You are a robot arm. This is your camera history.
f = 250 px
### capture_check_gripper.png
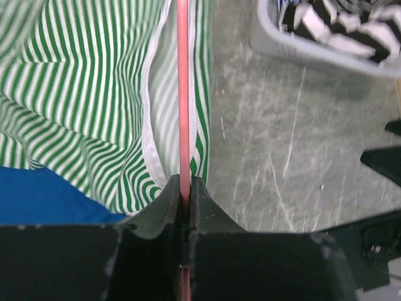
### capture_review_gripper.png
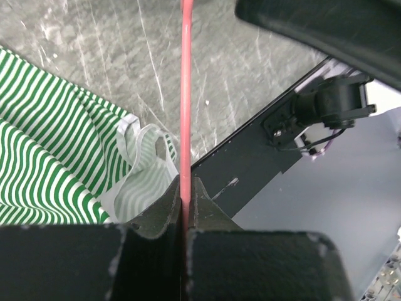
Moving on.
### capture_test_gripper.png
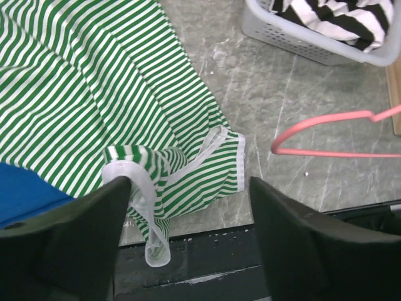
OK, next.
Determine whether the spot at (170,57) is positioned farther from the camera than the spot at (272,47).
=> no
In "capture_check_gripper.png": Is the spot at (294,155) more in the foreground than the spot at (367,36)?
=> no
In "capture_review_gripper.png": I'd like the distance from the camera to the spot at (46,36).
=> ~0.349 m
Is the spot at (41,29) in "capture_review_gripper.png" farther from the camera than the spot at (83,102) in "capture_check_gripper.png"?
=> yes
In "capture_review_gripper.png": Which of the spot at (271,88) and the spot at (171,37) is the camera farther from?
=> the spot at (271,88)
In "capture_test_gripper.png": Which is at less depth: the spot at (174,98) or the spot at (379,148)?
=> the spot at (174,98)
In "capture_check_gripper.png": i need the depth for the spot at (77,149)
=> ~0.291 m
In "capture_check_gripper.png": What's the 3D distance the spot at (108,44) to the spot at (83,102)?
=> ~0.078 m
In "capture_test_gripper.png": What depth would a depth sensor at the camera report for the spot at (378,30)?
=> ~0.333 m
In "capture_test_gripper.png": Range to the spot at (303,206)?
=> ~0.097 m
